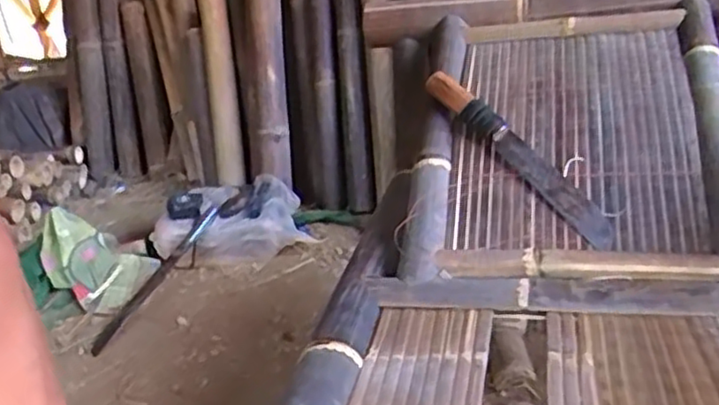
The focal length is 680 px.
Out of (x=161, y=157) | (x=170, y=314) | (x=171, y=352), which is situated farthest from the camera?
(x=161, y=157)

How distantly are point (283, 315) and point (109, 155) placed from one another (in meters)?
1.134

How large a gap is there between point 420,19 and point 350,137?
2.394 ft

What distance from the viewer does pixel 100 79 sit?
7.206 ft

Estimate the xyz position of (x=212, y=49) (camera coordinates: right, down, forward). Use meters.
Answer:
(-0.404, -0.421, 1.879)

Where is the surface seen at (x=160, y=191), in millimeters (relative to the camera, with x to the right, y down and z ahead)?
(-625, -35, 2149)

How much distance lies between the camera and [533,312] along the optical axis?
783 mm

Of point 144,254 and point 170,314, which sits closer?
point 170,314

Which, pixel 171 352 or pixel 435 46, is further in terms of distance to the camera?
pixel 171 352

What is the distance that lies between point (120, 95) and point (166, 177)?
0.298 metres

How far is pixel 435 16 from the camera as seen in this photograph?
1076 mm

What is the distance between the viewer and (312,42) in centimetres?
182.3

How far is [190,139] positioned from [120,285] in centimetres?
67.6

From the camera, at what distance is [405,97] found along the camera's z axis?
113.7cm

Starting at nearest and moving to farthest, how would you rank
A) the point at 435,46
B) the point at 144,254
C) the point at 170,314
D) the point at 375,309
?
1. the point at 375,309
2. the point at 435,46
3. the point at 170,314
4. the point at 144,254

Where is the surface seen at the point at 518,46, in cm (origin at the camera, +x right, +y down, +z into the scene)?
(24.1, -23.6, 103.6)

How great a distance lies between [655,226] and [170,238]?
111.1cm

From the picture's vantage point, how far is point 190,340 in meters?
1.356

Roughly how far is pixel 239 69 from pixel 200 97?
13.3 centimetres

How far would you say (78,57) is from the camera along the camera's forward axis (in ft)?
7.175

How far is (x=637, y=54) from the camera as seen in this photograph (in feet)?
3.222

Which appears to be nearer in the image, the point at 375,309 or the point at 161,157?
the point at 375,309

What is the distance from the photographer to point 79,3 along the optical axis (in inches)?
83.69
